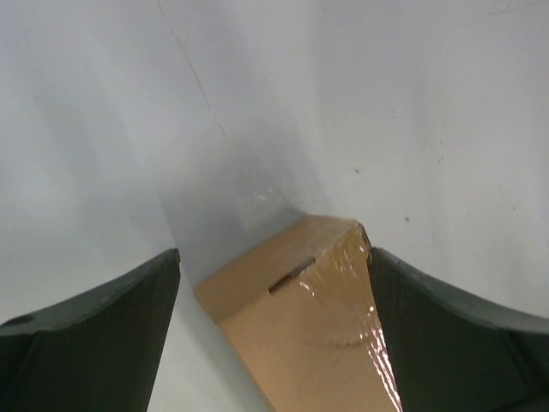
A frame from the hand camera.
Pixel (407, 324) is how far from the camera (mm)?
104 millimetres.

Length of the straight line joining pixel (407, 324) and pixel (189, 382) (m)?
0.159 metres.

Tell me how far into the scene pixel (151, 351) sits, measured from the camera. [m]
0.112 metres.

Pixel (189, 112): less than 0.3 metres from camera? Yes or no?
Yes.

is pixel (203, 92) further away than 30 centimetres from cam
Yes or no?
No.

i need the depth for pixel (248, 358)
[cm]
16.5 centimetres.

